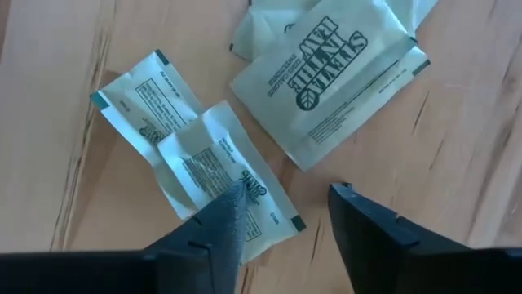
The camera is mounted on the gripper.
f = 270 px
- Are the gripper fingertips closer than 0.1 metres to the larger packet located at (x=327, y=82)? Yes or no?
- Yes.
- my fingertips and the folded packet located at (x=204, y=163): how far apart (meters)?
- 0.036 metres.
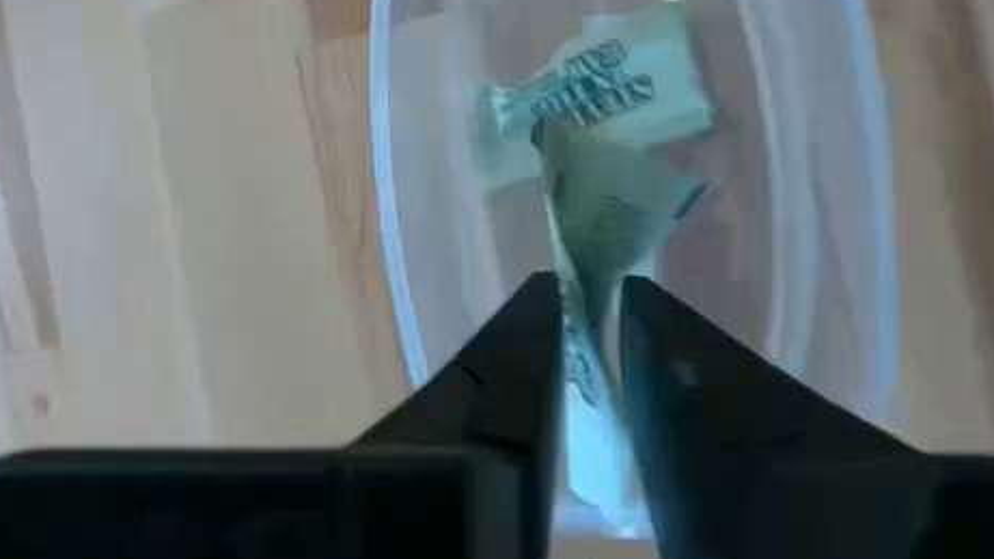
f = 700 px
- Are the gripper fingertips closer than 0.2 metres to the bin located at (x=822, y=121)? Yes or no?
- Yes.
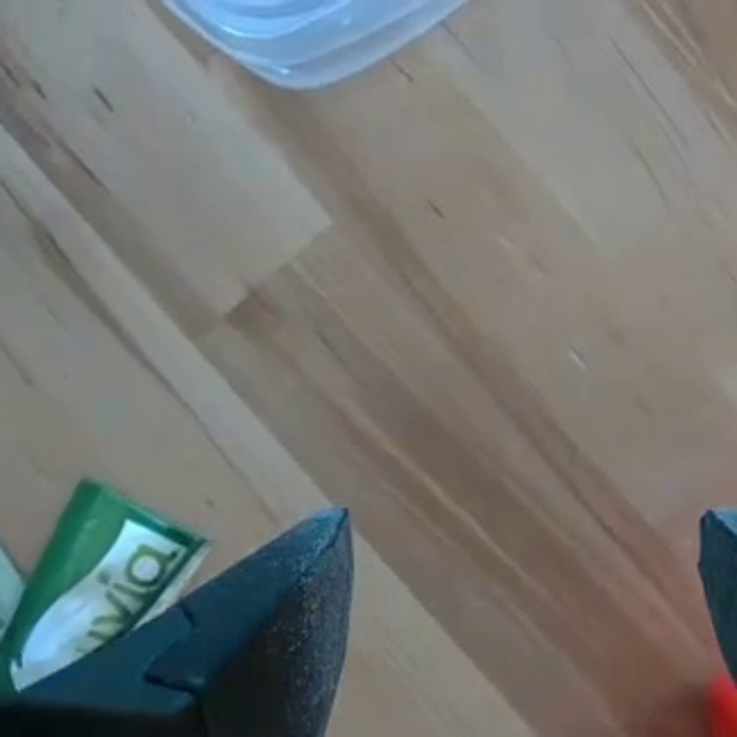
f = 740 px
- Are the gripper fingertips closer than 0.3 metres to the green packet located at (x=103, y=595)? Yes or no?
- Yes.
